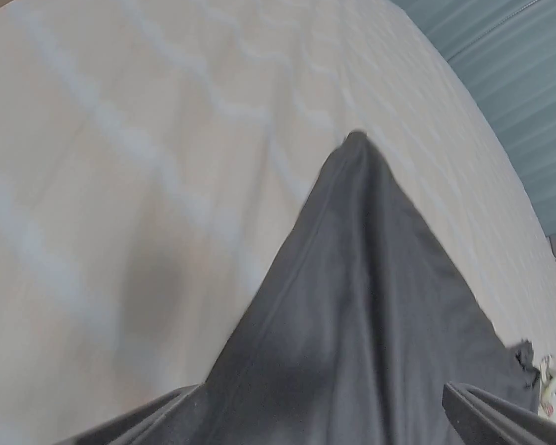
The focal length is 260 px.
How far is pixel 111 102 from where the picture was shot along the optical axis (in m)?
0.144

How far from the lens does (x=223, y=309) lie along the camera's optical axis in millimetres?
127

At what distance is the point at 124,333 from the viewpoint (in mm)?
103

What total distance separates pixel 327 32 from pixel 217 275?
0.364 m

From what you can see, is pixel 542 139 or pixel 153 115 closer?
pixel 153 115

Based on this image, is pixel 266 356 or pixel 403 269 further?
pixel 403 269

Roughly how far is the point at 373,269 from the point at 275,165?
102 mm

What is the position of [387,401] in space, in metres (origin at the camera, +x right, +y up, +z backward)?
(0.071, -0.119, -0.136)

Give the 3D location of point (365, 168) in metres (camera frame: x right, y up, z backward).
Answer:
(0.073, 0.048, -0.213)

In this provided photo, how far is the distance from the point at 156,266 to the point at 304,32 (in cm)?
31.5

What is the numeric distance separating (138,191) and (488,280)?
1.413ft

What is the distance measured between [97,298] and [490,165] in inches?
32.16

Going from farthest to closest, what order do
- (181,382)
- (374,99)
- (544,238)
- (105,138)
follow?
1. (544,238)
2. (374,99)
3. (105,138)
4. (181,382)

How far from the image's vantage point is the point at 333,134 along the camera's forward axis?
0.751ft

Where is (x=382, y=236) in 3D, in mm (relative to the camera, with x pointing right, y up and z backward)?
(82, -9, -193)

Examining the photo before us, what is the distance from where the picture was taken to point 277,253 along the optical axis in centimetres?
15.5

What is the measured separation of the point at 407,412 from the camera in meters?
0.140

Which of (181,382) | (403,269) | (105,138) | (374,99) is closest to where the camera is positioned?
(181,382)

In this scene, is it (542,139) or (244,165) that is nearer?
(244,165)

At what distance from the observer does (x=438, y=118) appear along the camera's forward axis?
42.2cm

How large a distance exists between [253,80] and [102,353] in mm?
213

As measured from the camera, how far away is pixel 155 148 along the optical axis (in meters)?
0.147

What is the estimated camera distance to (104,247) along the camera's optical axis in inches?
4.49
